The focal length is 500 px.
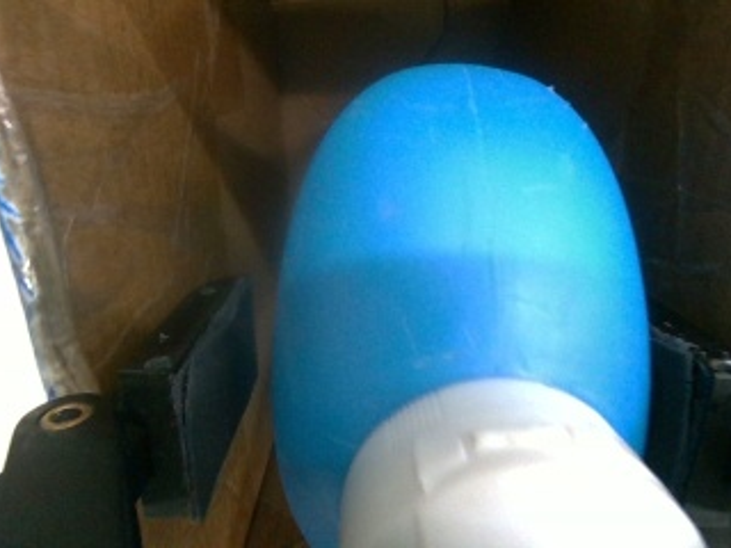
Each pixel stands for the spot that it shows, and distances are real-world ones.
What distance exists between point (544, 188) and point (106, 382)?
6.0 centimetres

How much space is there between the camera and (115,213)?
7.3 cm

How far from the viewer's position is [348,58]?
200 millimetres

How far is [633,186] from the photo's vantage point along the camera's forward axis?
10.2cm

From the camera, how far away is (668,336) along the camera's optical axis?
2.73 inches

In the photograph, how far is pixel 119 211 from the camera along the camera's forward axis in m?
0.07

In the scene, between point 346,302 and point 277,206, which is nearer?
point 346,302

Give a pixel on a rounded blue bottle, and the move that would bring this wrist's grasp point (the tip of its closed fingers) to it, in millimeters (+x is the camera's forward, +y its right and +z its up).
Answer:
(460, 263), offset (-55, 2, 8)

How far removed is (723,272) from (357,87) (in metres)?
0.16

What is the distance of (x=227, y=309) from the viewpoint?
8.3cm

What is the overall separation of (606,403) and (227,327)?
0.06 m

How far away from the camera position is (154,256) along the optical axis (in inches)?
3.38

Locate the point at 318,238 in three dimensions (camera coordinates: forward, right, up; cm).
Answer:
(6.4, -0.6, 0.5)

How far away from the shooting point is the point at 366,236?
0.198ft

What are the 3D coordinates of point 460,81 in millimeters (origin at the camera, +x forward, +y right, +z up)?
(67, 13, 26)

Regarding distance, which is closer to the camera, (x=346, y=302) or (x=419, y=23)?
(x=346, y=302)

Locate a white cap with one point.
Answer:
(505, 469)

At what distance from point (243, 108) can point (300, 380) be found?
104 millimetres

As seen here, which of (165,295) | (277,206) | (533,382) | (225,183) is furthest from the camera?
(277,206)
